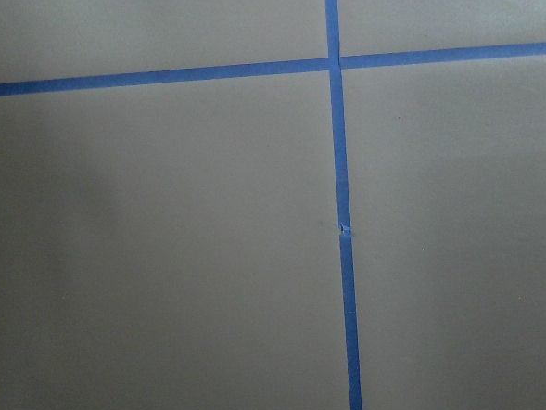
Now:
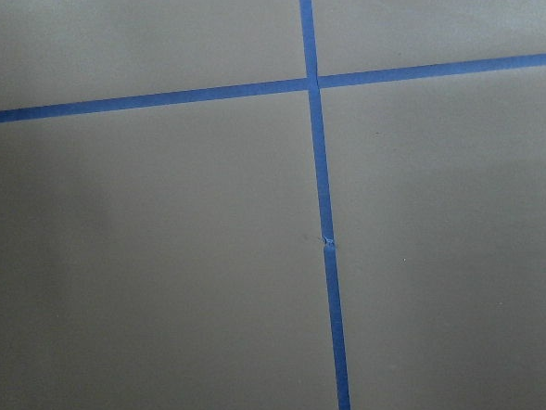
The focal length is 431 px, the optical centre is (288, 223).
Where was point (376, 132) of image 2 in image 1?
[399, 116]
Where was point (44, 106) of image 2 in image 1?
[53, 79]
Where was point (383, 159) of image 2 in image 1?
[404, 145]
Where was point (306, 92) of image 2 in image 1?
[327, 72]
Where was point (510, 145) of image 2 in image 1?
[536, 134]
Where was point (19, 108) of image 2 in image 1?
[26, 81]
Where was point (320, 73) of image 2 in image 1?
[342, 53]
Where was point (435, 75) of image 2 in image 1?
[461, 59]
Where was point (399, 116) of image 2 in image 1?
[422, 101]
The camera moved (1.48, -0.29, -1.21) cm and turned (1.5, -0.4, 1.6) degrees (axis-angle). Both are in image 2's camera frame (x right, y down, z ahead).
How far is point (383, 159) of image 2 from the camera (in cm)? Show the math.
In image 1: (404, 145)
Lens distortion: small
With the camera's turn undone = (404, 145) rotated by (-1.5, 0.4, -1.6) degrees = (405, 153)
Parallax in x = 405 - 383 = 22 px
Pixels from centre = 405 - 288 = 117 px
Depth = (focal length * move right - pixels from centre * move ahead) / parallax = (431 * 1.48 - 117 * (-1.21)) / 22 = (637.88 - (-141.57)) / 22 = 779.45 / 22 = 35.4 cm
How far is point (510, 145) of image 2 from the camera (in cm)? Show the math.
In image 1: (536, 134)
Lens distortion: small
With the camera's turn undone = (536, 134) rotated by (-1.5, 0.4, -1.6) degrees = (536, 138)
Parallax in x = 536 - 510 = 26 px
Pixels from centre = 536 - 288 = 248 px
Depth = (focal length * move right - pixels from centre * move ahead) / parallax = (431 * 1.48 - 248 * (-1.21)) / 26 = (637.88 - (-300.08)) / 26 = 937.96 / 26 = 36.1 cm
